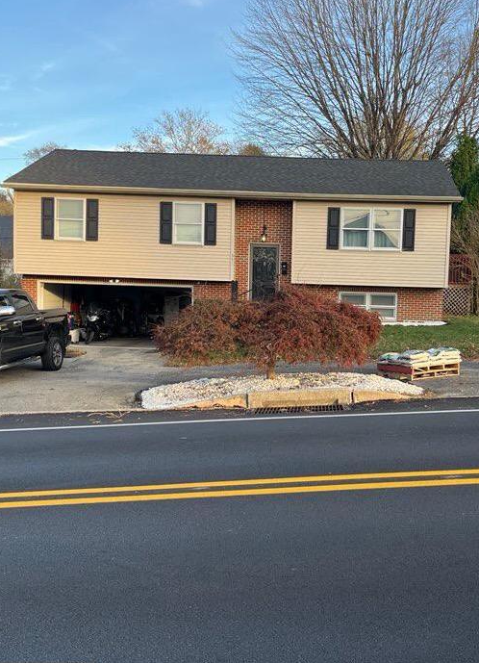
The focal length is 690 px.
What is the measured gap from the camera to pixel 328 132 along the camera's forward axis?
3677cm

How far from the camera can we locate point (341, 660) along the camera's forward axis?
11.1 ft

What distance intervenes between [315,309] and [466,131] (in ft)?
87.5

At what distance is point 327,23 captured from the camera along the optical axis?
112 ft

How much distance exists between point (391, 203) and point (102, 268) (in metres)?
9.39

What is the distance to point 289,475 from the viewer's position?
671 centimetres

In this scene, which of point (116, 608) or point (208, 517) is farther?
point (208, 517)

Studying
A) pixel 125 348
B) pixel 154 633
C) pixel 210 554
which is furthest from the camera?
pixel 125 348

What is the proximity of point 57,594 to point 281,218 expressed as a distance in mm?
19325

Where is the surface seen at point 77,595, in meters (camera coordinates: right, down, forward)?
(-0.98, 1.59, 4.15)

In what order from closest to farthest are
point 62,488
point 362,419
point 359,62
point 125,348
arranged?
point 62,488, point 362,419, point 125,348, point 359,62

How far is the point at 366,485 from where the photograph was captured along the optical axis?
6312mm

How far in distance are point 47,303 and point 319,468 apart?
18.0 m

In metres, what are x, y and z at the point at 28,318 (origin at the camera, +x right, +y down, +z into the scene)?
(-4.26, -0.25, 13.98)

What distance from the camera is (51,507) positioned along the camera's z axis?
5836 millimetres

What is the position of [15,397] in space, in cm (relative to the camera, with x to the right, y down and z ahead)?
(-384, 114, 1187)

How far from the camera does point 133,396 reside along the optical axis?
1196cm

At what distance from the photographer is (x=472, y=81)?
34167mm

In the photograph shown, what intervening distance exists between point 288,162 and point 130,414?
16175mm

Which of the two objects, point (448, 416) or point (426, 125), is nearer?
point (448, 416)

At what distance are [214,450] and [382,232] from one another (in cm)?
1560

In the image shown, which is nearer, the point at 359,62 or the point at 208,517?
the point at 208,517

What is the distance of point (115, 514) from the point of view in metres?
5.61
